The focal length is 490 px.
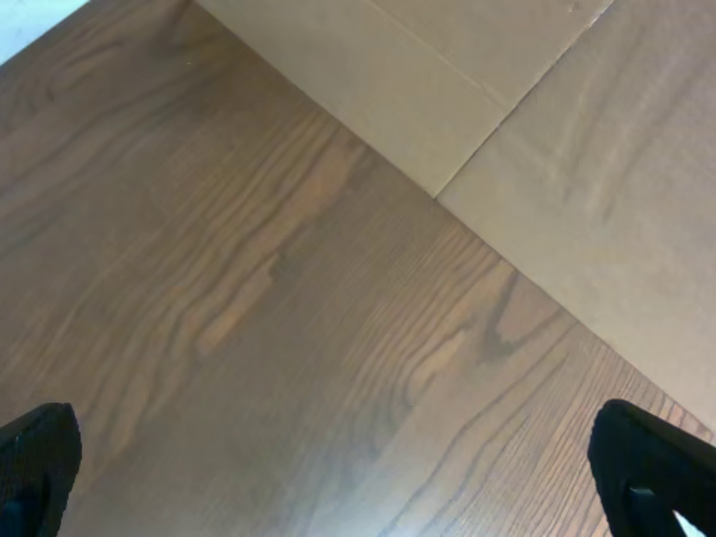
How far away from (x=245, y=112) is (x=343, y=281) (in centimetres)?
20.8

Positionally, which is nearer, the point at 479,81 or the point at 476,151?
the point at 479,81

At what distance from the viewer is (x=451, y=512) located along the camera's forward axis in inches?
17.70

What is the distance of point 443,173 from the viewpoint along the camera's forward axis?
47.4cm

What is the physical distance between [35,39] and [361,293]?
43.0 cm

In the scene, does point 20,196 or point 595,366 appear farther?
point 595,366

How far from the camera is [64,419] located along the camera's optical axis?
8.9 centimetres

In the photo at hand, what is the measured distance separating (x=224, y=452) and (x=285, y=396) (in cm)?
7.2

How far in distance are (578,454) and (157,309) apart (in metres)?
0.431

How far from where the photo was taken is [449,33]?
1.103 ft

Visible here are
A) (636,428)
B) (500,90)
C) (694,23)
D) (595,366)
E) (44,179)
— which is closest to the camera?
(636,428)

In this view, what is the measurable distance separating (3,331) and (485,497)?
1.525 feet

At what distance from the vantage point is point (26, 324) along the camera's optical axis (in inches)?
16.48

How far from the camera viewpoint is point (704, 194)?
30.3cm

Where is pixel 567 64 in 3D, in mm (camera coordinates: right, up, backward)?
(126, 123, -296)

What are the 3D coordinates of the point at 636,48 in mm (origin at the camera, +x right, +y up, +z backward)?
(147, 117, -261)

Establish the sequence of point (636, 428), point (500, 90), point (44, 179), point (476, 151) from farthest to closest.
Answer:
1. point (44, 179)
2. point (476, 151)
3. point (500, 90)
4. point (636, 428)

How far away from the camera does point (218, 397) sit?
1.428 feet

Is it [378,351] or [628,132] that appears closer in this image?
[628,132]

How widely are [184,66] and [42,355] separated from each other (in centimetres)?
32.3

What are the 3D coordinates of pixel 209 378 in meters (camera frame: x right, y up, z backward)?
(-0.136, -0.101, -0.438)

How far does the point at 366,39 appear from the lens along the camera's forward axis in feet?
1.308

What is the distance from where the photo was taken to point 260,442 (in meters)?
0.433
